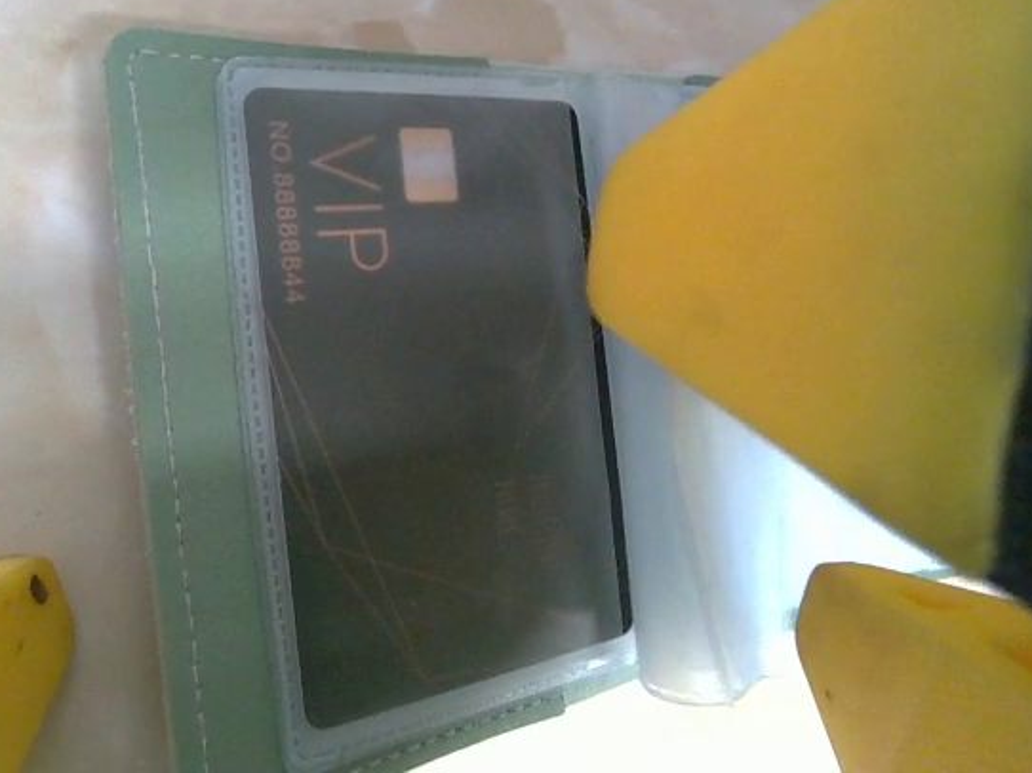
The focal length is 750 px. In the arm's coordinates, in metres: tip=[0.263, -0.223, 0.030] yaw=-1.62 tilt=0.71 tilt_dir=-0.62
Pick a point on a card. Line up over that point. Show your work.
Card: at (435, 431)
Going straight down, the gripper lands at: (397, 580)
Gap right in the picture ~ 0.006 m
Gap up in the picture ~ 0.020 m
Picture right, in the arm's axes = (cos(yaw), sin(yaw)) = (cos(-1.62), sin(-1.62)) = (-0.049, -0.999)
Picture up, in the arm's axes = (-sin(yaw), cos(yaw)) = (0.999, -0.049)
Move = gap right * picture right + gap up * picture up = 0.006 * (-0.049, -0.999) + 0.020 * (0.999, -0.049) = (0.020, -0.007) m
New position = tip + move = (0.263, -0.223) + (0.020, -0.007) = (0.283, -0.230) m
Length of the move = sqrt(0.020**2 + (-0.007)**2) = 0.021 m
Lined up already (within 0.02 m)? 0.021 >= 0.02, so no
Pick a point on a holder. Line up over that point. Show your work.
Holder: at (168, 431)
Going straight down, the gripper lands at: (397, 580)
Gap right in the picture ~ -0.030 m
Gap up in the picture ~ 0.021 m
Picture right, in the arm's axes = (cos(yaw), sin(yaw)) = (cos(-1.62), sin(-1.62)) = (-0.049, -0.999)
Picture up, in the arm's axes = (-sin(yaw), cos(yaw)) = (0.999, -0.049)
Move = gap right * picture right + gap up * picture up = -0.030 * (-0.049, -0.999) + 0.021 * (0.999, -0.049) = (0.022, 0.029) m
New position = tip + move = (0.263, -0.223) + (0.022, 0.029) = (0.285, -0.194) m
Length of the move = sqrt(0.022**2 + 0.029**2) = 0.036 m
Lined up already (within 0.02 m)? 0.036 >= 0.02, so no
